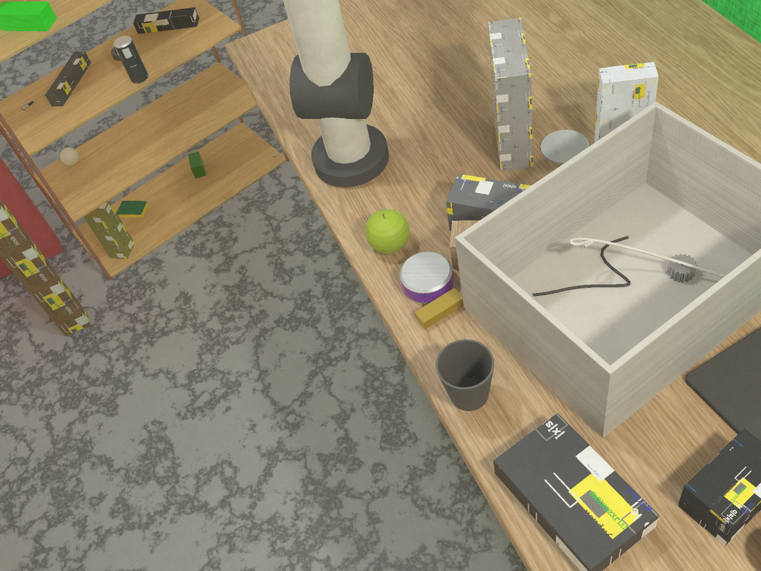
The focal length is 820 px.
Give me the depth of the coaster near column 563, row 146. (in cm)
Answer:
Roughly 148 centimetres from the viewpoint.
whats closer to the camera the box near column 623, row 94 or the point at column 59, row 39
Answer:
The box near column 623, row 94, by the look of it.
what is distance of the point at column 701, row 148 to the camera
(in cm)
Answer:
Close to 123 centimetres.
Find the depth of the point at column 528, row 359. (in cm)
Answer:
The point at column 528, row 359 sits about 119 centimetres away.
